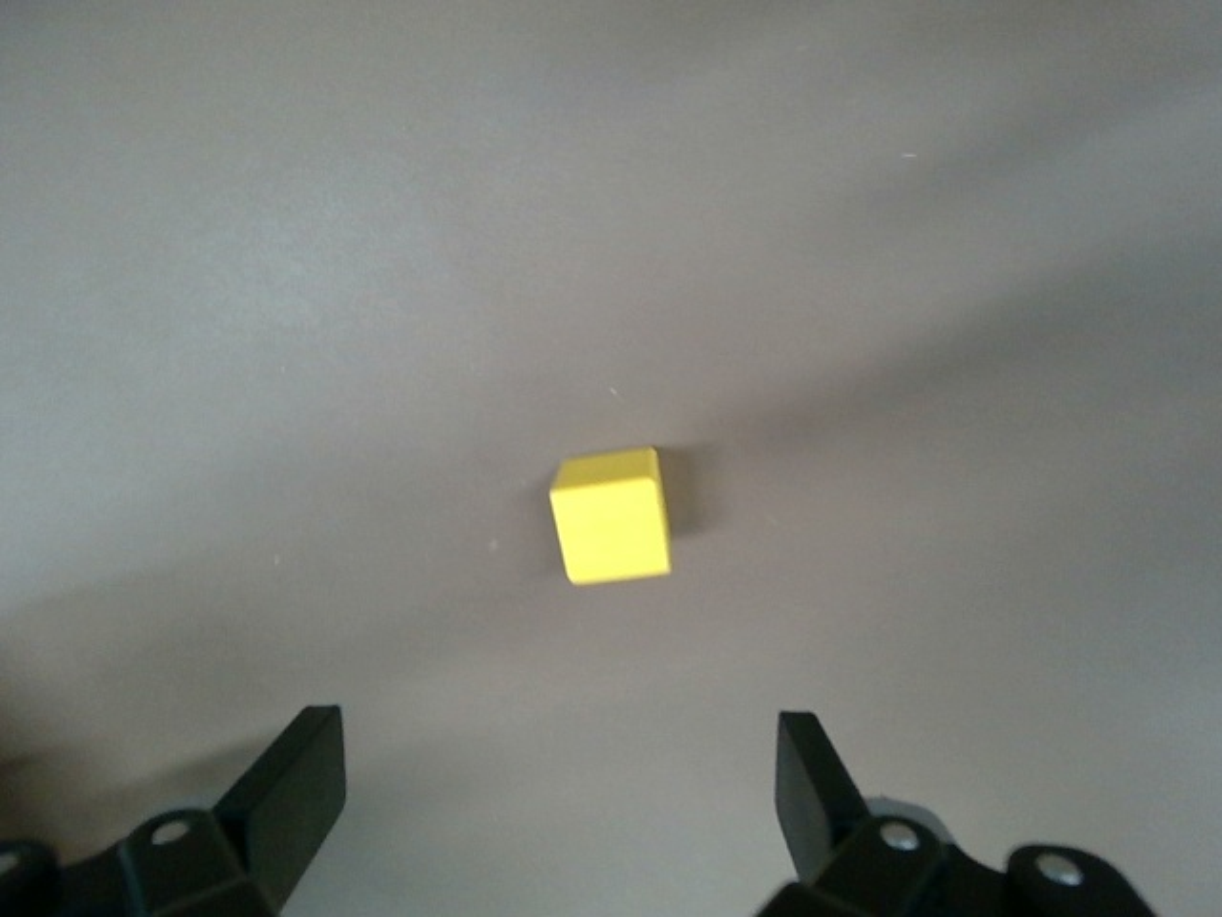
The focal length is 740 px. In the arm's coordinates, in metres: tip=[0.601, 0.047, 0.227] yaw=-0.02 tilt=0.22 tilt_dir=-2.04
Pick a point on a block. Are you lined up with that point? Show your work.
Block: at (613, 518)
Where the gripper would land: (633, 438)
Gap right in the image ≈ -0.005 m
Gap up in the image ≈ -0.025 m
Image right, in the arm's axes = (cos(yaw), sin(yaw)) = (cos(-0.02), sin(-0.02)) = (1.000, -0.020)
Image up, in the arm's axes = (-sin(yaw), cos(yaw)) = (0.020, 1.000)
Move = gap right × image right + gap up × image up = -0.005 × (1.000, -0.020) + (-0.025) × (0.020, 1.000) = (-0.005, -0.025) m
New position = tip + move = (0.601, 0.047) + (-0.005, -0.025) = (0.596, 0.022) m
Distance to move = √((-0.005)² + (-0.025)²) = 0.025 m
Lined up (within 0.02 m)? 0.025 ≥ 0.02, so no
